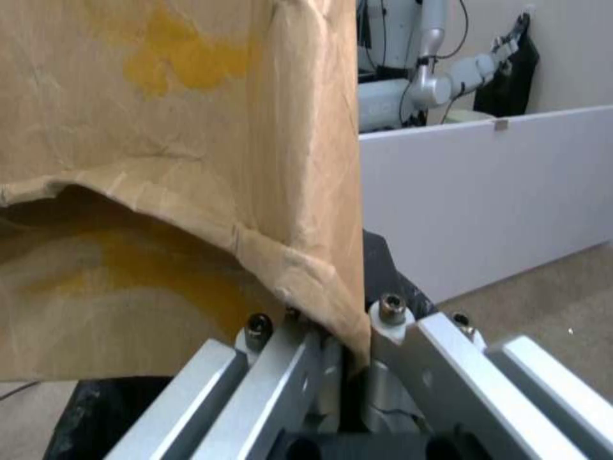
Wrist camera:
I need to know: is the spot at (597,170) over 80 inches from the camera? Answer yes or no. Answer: No
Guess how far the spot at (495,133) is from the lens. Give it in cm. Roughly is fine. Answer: 78 centimetres from the camera.
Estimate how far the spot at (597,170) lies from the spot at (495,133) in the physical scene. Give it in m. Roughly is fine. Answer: 0.51 metres or so.
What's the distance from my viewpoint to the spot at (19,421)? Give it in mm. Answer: 650 millimetres.
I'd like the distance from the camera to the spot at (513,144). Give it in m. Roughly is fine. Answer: 0.82 metres, roughly.
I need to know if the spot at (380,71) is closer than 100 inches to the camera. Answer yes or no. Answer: Yes
